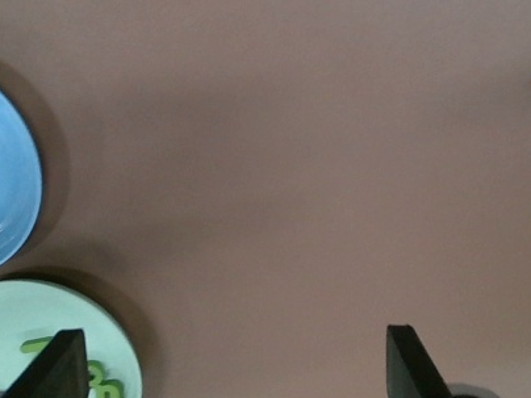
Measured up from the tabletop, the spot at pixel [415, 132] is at 0 inches.
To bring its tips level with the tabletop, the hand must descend 10 inches.
